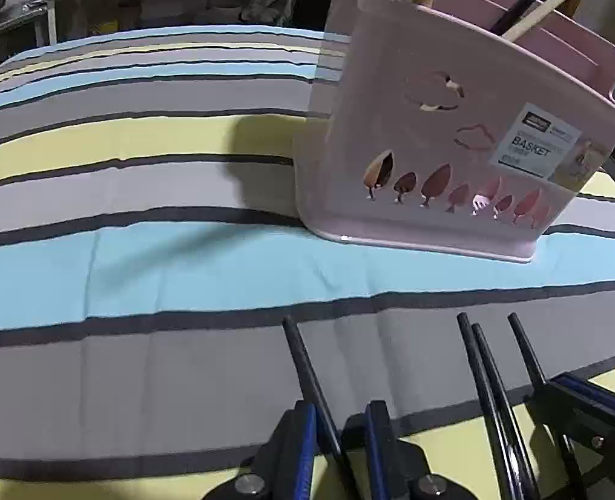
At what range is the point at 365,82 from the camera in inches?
4.75

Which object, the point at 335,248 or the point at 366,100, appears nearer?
the point at 366,100

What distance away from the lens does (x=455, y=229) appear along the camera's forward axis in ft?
0.574

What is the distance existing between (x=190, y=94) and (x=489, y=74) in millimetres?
198

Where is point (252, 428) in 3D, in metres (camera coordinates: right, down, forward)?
(-0.019, 0.056, 0.109)

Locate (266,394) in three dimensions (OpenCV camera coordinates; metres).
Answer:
(-0.014, 0.048, 0.117)

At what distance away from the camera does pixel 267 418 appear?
0.112 m

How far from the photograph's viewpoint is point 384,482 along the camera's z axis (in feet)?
0.236

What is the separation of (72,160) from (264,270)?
13.5cm

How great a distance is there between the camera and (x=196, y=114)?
0.727ft

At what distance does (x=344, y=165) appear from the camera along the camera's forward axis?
5.86 inches

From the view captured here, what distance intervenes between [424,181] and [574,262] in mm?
139

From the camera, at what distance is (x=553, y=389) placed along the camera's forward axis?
123mm

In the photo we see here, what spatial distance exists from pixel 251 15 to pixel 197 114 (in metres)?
1.400

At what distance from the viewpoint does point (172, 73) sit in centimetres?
26.2

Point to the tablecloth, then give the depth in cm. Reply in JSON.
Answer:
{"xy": [99, 263], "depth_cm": 13.8}

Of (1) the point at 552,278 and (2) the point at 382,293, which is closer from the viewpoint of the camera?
(2) the point at 382,293
